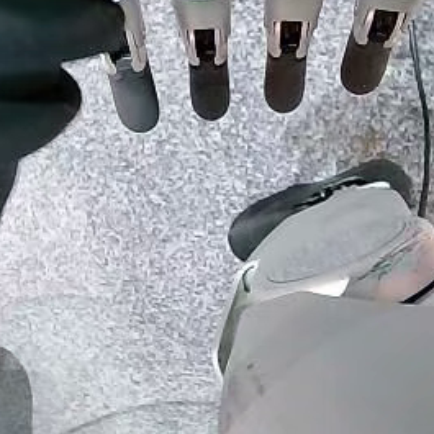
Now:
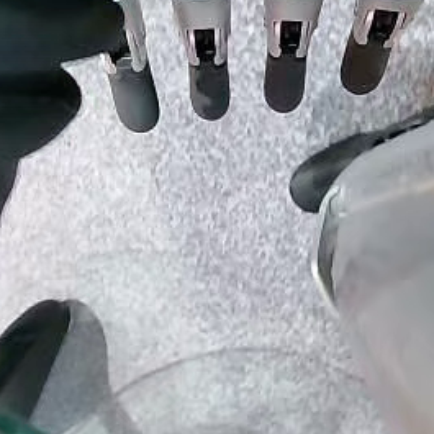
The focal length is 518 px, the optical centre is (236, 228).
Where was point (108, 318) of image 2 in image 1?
[35, 367]
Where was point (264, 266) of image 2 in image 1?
[201, 315]
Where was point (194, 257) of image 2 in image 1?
[128, 305]
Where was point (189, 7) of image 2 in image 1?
on the gripper
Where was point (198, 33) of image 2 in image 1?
on the gripper
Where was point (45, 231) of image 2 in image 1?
out of view
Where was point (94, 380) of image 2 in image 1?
out of view
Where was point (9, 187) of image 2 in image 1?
on the gripper
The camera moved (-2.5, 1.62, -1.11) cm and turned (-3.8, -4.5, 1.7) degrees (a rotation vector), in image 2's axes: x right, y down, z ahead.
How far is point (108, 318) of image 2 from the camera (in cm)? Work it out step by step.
In image 1: (35, 367)
Lens distortion: small
Without the rotation = (35, 367) rotated by (3.8, 4.5, -1.7) degrees = (87, 333)
Parallax in x = 87 - 108 = -21 px
Pixels from centre = 87 - 236 = -149 px
Depth = (focal length * move right - pixels from centre * move ahead) / parallax = (518 * (-2.5) - (-149) * (-1.11)) / (-21) = (-1295 - 165.39) / (-21) = -1460.39 / (-21) = 69.5 cm
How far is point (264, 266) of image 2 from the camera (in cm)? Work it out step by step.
In image 1: (201, 315)
Lens distortion: small
Without the rotation = (201, 315) rotated by (3.8, 4.5, -1.7) degrees = (244, 280)
Parallax in x = 244 - 264 = -20 px
Pixels from centre = 244 - 236 = 8 px
Depth = (focal length * move right - pixels from centre * move ahead) / parallax = (518 * (-2.5) - 8 * (-1.11)) / (-20) = (-1295 - (-8.88)) / (-20) = -1286.12 / (-20) = 64.3 cm
